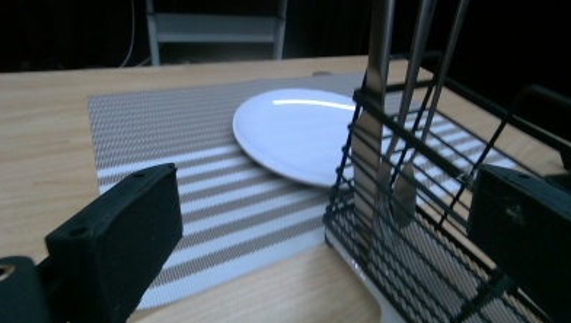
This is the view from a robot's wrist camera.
What's the as-the-crow-flies distance from pixel [102, 106] to pixel [504, 230]? I need it in cm.
40.2

the depth at pixel [102, 106]? I need it in cm.
36.8

Pixel [453, 140]: how much farther than pixel [504, 230]? I need it in cm.
34.2

I'd like the distance from the camera to pixel [284, 8]. I need it in cm.
181.7

How far would I have to move to get from pixel [442, 173] to pixel [453, 140] in a straight line? I need it in cm.
9.4

